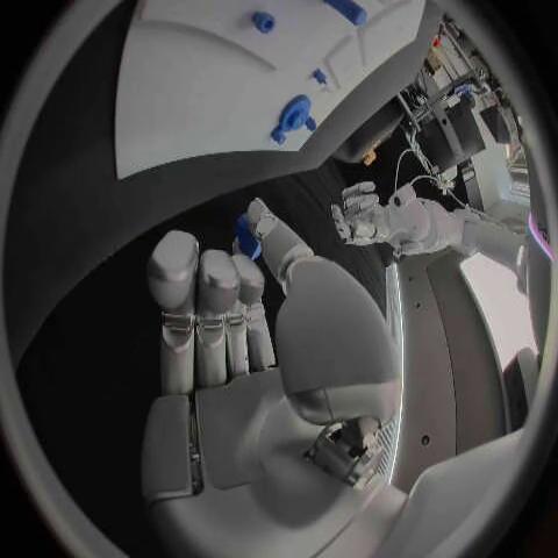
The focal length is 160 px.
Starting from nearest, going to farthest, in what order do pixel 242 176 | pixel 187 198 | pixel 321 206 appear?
pixel 187 198
pixel 242 176
pixel 321 206

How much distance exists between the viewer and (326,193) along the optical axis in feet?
5.49

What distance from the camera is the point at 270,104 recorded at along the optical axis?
0.16 metres

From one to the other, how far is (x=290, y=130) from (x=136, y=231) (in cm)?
27.3

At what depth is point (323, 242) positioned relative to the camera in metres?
1.38

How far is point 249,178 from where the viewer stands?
32.4 centimetres

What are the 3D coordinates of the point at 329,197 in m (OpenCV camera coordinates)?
(0.654, -0.780, 1.709)

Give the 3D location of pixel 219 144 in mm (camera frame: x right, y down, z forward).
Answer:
(-71, -138, 167)

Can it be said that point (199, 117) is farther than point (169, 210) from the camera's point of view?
No

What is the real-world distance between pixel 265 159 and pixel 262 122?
123 millimetres

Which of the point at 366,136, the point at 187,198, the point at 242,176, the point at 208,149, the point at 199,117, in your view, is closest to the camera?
the point at 199,117

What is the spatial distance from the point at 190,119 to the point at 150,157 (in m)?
0.05

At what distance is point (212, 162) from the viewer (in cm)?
19.3

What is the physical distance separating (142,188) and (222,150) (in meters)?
0.11

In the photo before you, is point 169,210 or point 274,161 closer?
point 169,210

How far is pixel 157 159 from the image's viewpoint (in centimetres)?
11.4

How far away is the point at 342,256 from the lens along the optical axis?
1570mm

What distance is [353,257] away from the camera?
5.802ft

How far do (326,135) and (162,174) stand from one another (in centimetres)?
46.6

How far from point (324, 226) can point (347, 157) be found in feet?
1.87

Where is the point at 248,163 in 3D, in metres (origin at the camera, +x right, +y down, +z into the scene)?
(-0.050, -0.176, 0.266)

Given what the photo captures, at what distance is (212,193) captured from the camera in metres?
0.26

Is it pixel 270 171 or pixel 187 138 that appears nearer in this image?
pixel 187 138
